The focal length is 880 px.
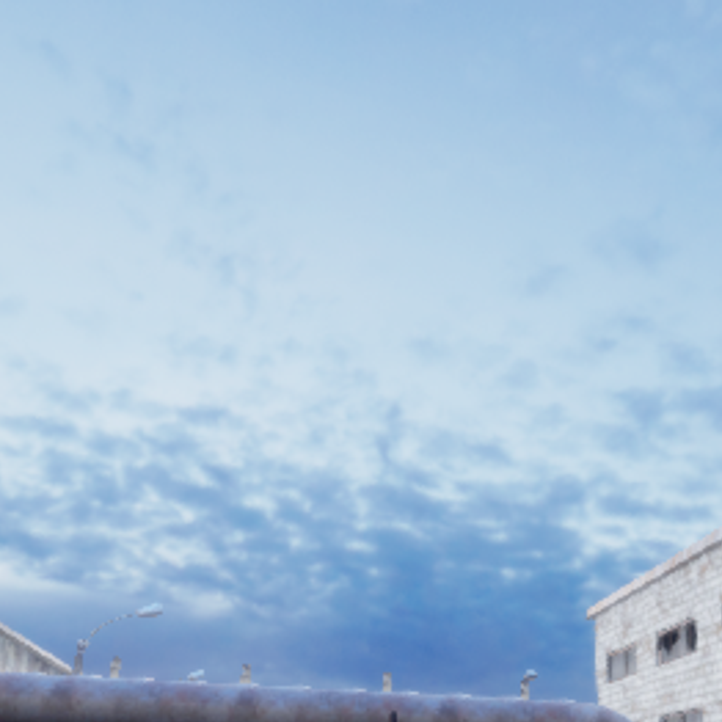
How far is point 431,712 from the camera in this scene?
30.4 feet

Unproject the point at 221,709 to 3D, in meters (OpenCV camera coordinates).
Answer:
(-1.45, 3.78, 9.15)

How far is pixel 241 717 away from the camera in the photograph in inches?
360

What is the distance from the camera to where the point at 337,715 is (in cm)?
920

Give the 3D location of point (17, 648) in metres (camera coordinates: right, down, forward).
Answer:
(-14.04, 12.33, 37.05)

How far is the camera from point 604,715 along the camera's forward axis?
9.41 metres

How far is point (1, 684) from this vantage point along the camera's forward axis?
9157 millimetres

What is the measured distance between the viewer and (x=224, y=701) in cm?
920

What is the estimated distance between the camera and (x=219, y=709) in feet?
30.0

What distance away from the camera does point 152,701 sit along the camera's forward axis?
9.15m

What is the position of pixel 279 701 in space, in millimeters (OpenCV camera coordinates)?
(-853, 3749, 9246)

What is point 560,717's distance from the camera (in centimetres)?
934
